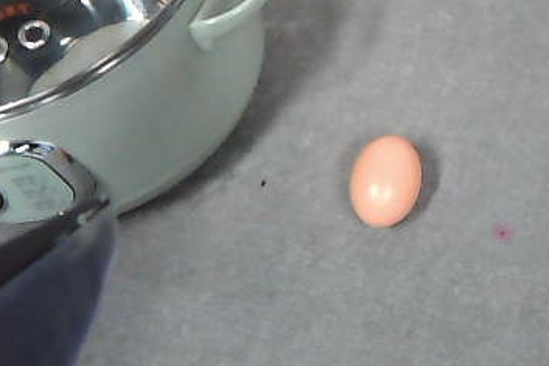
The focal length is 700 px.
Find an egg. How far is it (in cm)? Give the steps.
Location: (386, 179)
Endpoints: (385, 136), (385, 226)
Apparent size = 226 − 136 = 90 px
Actual size ≈ 5.5 cm
Depth = focal length × actual size ÷ apparent size = 700 × 5.5 ÷ 90 = 42.8 cm
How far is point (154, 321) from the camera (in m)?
0.416
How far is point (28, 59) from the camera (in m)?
0.501
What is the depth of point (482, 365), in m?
0.375
